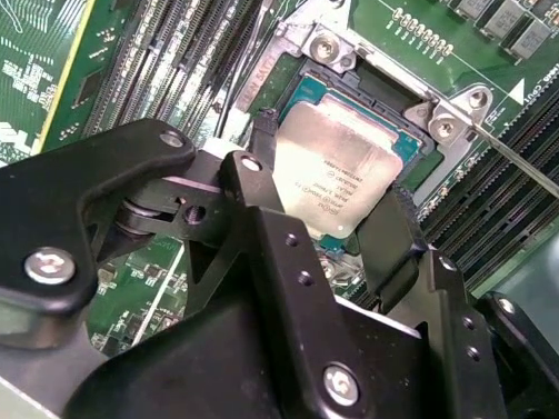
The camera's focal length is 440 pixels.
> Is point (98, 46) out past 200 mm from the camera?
no
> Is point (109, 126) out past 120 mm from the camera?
yes
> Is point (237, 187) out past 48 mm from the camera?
yes
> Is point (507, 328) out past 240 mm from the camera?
no
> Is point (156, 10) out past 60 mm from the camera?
yes
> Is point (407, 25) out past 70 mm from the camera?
yes
